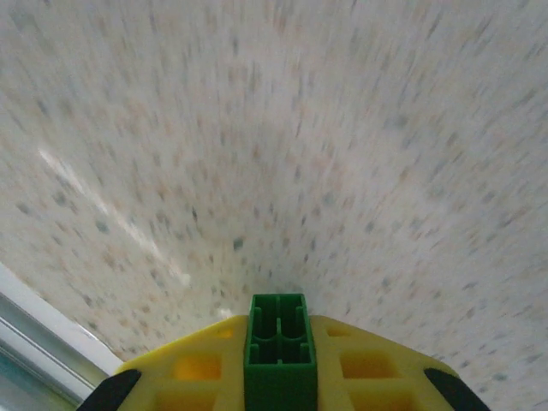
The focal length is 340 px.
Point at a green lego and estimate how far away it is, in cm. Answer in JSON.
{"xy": [276, 368], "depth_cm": 6.6}
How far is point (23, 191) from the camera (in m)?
0.11
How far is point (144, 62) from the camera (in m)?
0.11
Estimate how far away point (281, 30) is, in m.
0.11
